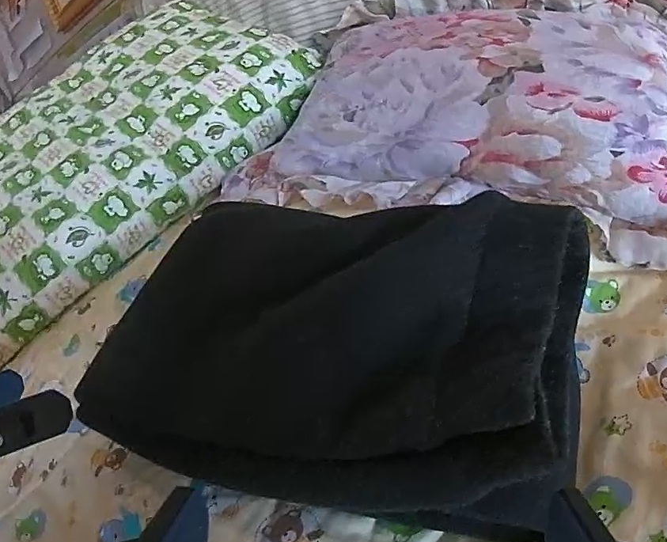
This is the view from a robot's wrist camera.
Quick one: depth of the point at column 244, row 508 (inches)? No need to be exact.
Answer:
Estimated at 8 in.
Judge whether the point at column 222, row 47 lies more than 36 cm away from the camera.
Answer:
Yes
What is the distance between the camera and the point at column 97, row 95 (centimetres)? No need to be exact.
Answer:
I'd estimate 54 cm.
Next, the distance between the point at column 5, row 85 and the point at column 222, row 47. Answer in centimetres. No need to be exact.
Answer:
Close to 199 cm.
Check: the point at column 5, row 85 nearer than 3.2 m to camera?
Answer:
Yes
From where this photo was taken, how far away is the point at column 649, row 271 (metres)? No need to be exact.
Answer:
About 0.24 m.
